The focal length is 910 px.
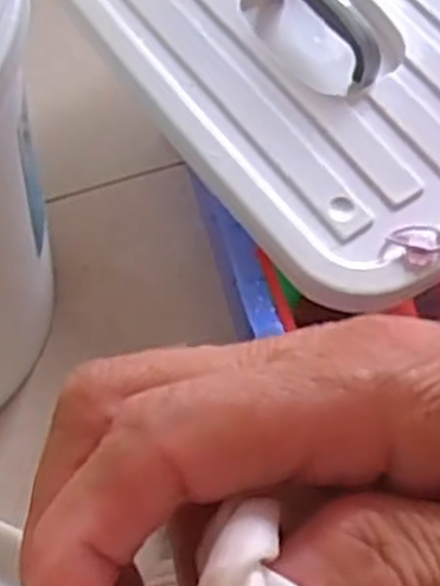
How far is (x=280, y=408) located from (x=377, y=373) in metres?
0.02

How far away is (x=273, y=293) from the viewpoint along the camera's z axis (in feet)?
1.94

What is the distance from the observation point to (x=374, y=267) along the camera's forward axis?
1.911 feet

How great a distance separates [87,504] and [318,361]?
1.84 inches

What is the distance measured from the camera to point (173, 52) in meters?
0.66

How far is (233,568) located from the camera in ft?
0.48

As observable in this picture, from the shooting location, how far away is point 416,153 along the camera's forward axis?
2.044ft

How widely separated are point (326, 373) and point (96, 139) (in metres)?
0.63

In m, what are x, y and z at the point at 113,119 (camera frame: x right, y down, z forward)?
(-0.092, -0.150, 0.774)

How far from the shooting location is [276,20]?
687mm

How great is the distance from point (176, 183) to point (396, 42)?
20.4 cm

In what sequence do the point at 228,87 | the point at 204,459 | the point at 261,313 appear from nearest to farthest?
1. the point at 204,459
2. the point at 261,313
3. the point at 228,87

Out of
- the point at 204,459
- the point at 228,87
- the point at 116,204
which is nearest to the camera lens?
the point at 204,459

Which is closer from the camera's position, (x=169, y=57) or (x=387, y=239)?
(x=387, y=239)

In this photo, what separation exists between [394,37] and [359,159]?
0.365 feet

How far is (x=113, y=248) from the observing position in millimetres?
703

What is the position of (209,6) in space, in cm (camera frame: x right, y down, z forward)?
(-0.8, -21.5, 67.3)

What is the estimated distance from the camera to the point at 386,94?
0.65m

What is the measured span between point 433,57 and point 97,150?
0.28m

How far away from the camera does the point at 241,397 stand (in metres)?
0.15

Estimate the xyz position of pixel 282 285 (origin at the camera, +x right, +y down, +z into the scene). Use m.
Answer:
(0.041, -0.006, 0.605)

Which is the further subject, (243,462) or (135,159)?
(135,159)
